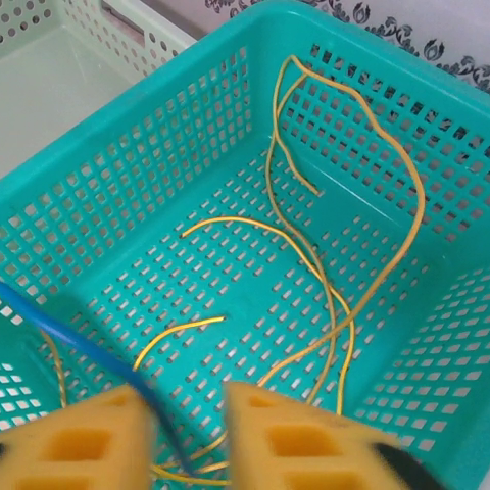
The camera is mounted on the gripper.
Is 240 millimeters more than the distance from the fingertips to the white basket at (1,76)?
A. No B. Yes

A.

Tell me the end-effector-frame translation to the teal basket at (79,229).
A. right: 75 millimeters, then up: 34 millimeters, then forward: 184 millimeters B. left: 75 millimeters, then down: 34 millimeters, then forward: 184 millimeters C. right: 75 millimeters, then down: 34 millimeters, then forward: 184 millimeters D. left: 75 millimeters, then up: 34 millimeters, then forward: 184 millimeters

B.

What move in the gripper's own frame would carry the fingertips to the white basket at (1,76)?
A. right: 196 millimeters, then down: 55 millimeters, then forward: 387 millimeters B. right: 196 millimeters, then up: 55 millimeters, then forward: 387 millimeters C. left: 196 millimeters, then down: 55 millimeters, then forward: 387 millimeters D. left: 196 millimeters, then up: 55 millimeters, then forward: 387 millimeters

D.

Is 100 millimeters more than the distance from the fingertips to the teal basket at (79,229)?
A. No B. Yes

A.

